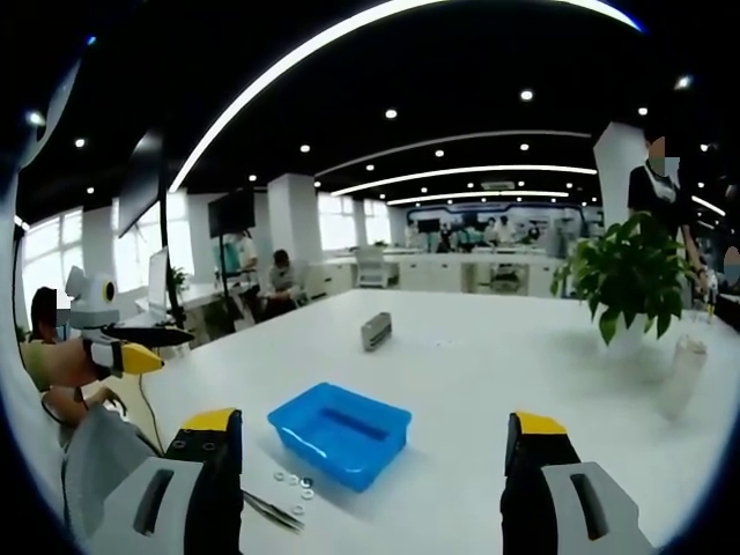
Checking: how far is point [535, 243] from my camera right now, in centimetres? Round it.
425 cm.
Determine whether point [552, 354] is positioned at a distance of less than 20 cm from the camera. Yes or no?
No.
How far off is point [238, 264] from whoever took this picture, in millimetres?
1785 mm.
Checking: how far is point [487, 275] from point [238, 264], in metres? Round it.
3.91 m.
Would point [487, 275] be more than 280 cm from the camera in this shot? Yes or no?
Yes.
